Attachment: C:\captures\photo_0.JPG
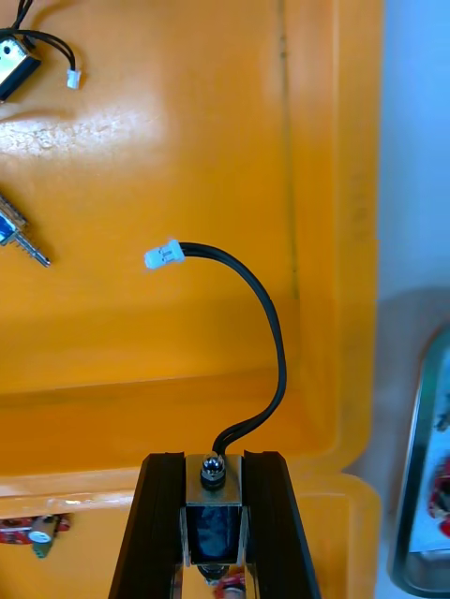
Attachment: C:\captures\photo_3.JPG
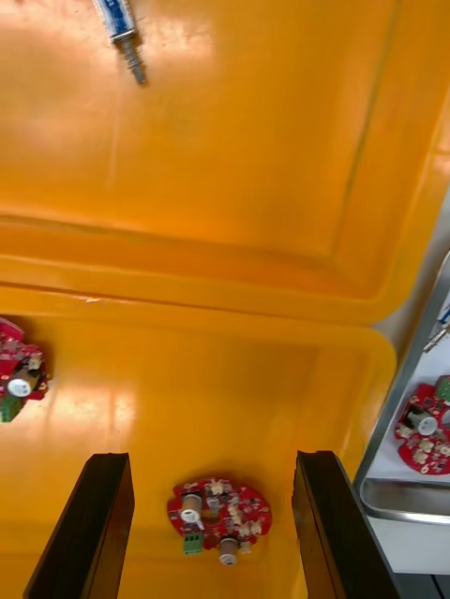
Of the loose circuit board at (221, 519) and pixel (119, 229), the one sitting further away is the loose circuit board at (221, 519).
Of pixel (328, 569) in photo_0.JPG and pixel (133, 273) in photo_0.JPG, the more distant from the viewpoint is pixel (328, 569) in photo_0.JPG.
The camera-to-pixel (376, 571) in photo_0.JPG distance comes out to 21.1 cm.
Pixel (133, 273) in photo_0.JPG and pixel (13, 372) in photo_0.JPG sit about 11.1 cm from each other.
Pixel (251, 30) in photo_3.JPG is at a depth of 20.7 cm.
